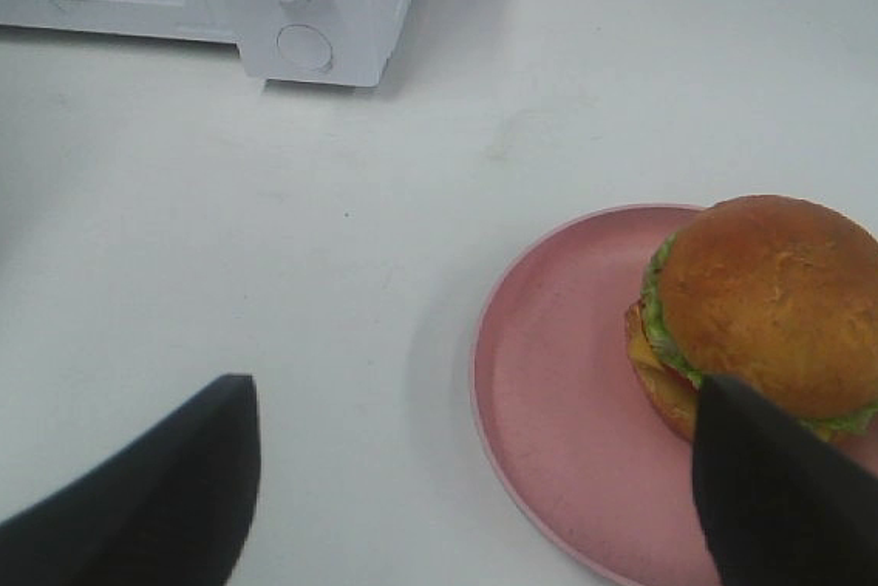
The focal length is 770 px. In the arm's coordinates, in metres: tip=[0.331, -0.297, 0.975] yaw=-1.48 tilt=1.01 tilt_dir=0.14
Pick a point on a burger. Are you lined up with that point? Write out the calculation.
Burger: pixel (781, 308)
Going straight down, the gripper lands: below the picture
Gap right in the picture: about 0.114 m
Gap up in the picture: about 0.111 m
Picture right, in the arm's axes = (cos(yaw), sin(yaw)) = (cos(-1.48), sin(-1.48)) = (0.091, -0.996)
Picture up, in the arm's axes = (-sin(yaw), cos(yaw)) = (0.996, 0.091)
Move = gap right * picture right + gap up * picture up = 0.114 * (0.091, -0.996) + 0.111 * (0.996, 0.091) = (0.121, -0.103) m
New position = tip + move = (0.331, -0.297) + (0.121, -0.103) = (0.452, -0.400) m
Length of the move = sqrt(0.121^2 + (-0.103)^2) = 0.159 m
Lined up (within 0.02 m)? 0.159 >= 0.02, so no
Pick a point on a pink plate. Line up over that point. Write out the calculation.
Pink plate: pixel (566, 410)
Going straight down, the gripper lands: below the picture
Gap right in the picture: about 0.032 m
Gap up in the picture: about 0.110 m
Picture right, in the arm's axes = (cos(yaw), sin(yaw)) = (cos(-1.48), sin(-1.48)) = (0.091, -0.996)
Picture up, in the arm's axes = (-sin(yaw), cos(yaw)) = (0.996, 0.091)
Move = gap right * picture right + gap up * picture up = 0.032 * (0.091, -0.996) + 0.110 * (0.996, 0.091) = (0.112, -0.022) m
New position = tip + move = (0.331, -0.297) + (0.112, -0.022) = (0.443, -0.319) m
Length of the move = sqrt(0.112^2 + (-0.022)^2) = 0.114 m
Lined up before the move (within 0.02 m)? 0.114 >= 0.02, so no
